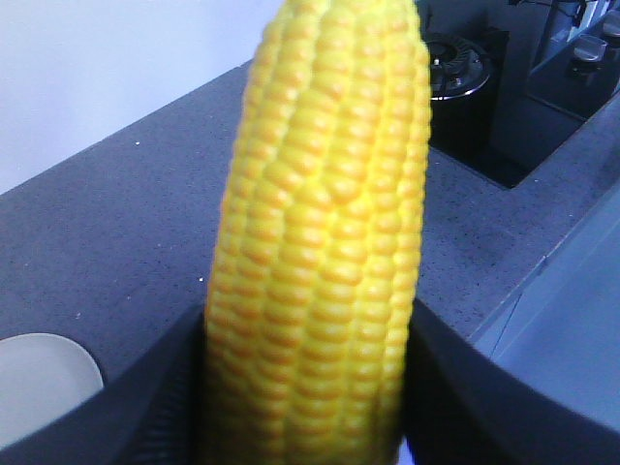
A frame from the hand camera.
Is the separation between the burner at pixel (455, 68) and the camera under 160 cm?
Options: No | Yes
Yes
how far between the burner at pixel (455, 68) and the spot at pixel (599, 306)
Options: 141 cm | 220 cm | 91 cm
91 cm
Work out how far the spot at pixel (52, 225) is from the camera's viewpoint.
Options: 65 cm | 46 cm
65 cm
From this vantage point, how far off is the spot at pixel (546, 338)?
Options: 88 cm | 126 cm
126 cm
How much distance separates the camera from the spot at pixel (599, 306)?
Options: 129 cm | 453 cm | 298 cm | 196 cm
129 cm
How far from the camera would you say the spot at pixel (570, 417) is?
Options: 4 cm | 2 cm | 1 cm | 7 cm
7 cm
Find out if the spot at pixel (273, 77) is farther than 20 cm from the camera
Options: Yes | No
No
